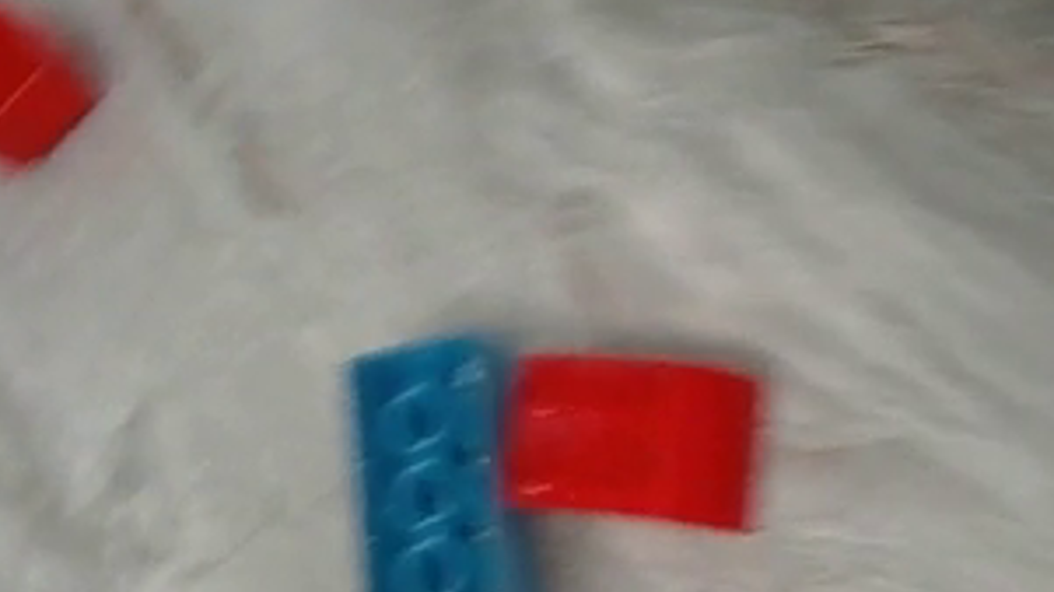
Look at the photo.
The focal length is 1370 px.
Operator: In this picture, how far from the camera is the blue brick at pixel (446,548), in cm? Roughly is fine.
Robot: 28 cm from the camera.
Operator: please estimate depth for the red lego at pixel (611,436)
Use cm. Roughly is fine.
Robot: Looks like 27 cm.
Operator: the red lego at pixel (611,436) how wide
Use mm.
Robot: Just about 30 mm.
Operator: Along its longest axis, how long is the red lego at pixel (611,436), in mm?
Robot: 50 mm.
